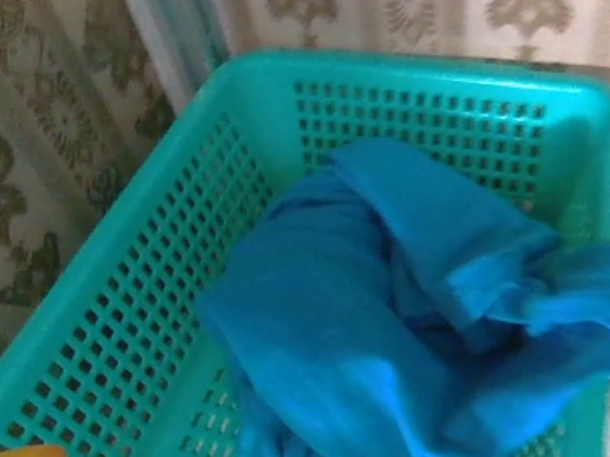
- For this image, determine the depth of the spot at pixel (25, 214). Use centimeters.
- The camera sees the spot at pixel (25, 214) at a depth of 34.5 centimeters.
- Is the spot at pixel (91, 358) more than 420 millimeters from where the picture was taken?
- No
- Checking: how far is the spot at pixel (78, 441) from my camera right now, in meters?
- The spot at pixel (78, 441) is at a depth of 0.325 meters.
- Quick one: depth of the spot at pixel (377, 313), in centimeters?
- The distance from the camera to the spot at pixel (377, 313) is 29.3 centimeters.
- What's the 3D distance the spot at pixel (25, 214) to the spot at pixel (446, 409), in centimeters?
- A string stretched from the spot at pixel (25, 214) to the spot at pixel (446, 409) would measure 23.7 centimeters.
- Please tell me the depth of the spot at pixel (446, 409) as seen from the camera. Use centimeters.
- The spot at pixel (446, 409) is at a depth of 26.8 centimeters.
